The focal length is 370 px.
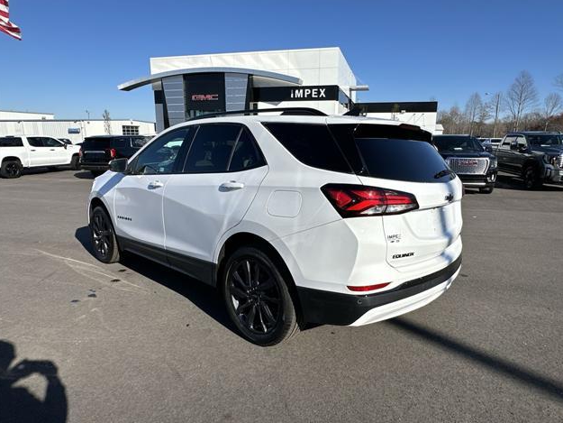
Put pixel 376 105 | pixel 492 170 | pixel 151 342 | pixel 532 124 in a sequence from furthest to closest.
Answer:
pixel 532 124
pixel 376 105
pixel 492 170
pixel 151 342

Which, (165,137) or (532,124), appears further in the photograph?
(532,124)

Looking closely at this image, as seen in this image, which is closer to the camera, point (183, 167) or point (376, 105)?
point (183, 167)

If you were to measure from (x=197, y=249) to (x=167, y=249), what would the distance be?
0.53m

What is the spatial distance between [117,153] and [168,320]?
13.1 metres

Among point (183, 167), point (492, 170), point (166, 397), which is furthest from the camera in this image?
point (492, 170)

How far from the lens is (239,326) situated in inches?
125

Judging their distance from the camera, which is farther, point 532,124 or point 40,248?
point 532,124

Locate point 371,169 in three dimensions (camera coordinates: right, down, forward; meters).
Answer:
(0.62, -0.29, 2.54)

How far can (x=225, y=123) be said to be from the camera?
11.3ft

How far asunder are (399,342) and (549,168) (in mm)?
11760

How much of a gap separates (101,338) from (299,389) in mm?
1785

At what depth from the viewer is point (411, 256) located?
2626 millimetres

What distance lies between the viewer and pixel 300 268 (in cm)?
264

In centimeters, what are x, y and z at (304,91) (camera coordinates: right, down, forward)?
(165, -876, 2725)

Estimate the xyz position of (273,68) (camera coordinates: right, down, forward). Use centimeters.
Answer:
(-71, -1243, 3256)

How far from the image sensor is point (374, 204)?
7.96 feet

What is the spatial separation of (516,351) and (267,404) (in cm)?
203

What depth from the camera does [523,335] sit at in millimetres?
3185

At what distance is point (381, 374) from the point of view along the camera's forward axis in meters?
2.67

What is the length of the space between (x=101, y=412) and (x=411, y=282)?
2203 mm

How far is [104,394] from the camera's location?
2481 mm

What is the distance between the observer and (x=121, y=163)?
461cm
